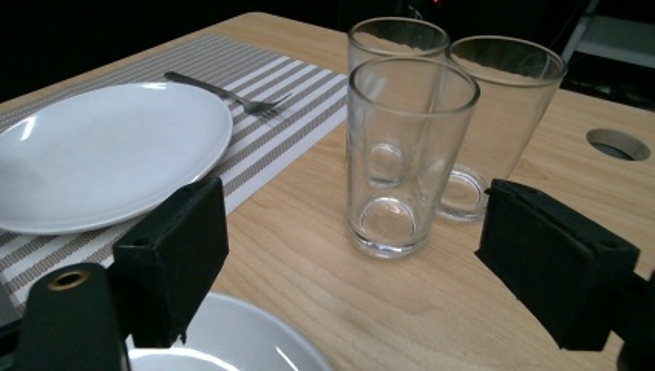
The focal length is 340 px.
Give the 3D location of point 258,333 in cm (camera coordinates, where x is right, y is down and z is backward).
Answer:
(-3.3, 7.2, -16.5)

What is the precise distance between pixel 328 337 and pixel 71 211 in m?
0.206

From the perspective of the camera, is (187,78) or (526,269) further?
(187,78)

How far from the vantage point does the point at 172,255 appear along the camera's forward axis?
0.070 meters

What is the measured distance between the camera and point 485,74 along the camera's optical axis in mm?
215

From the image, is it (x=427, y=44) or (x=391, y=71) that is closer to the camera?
(x=391, y=71)

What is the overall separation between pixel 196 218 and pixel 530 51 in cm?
20.9

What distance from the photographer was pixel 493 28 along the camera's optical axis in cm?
147.1

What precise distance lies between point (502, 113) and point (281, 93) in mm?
252

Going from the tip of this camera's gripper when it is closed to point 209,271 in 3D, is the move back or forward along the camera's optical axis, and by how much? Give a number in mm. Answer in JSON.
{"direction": "back", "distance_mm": 25}

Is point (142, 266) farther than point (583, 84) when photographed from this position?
No

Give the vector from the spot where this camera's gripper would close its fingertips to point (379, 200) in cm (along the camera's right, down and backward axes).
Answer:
(2.0, -0.1, -7.2)

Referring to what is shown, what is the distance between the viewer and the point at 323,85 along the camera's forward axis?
15.26 inches

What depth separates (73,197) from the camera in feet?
0.833

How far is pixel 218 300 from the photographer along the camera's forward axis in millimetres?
173

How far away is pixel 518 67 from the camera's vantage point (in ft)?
0.668

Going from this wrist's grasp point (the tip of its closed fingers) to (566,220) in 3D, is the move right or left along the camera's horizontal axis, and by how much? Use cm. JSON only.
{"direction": "right", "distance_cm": 4.4}

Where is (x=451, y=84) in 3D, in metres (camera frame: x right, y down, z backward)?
(0.067, -0.054, -0.177)

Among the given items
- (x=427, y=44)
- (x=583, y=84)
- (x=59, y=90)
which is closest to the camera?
(x=427, y=44)

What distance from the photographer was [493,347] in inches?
7.04

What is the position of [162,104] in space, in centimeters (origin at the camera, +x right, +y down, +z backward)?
(-16.7, -8.4, -34.3)

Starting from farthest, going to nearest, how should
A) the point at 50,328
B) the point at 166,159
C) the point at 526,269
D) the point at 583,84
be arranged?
1. the point at 583,84
2. the point at 166,159
3. the point at 526,269
4. the point at 50,328

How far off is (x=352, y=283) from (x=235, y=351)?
0.077 meters

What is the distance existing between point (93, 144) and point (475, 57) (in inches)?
12.59

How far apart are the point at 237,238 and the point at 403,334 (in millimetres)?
123

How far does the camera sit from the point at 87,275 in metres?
0.062

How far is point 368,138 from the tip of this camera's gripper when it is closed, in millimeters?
60
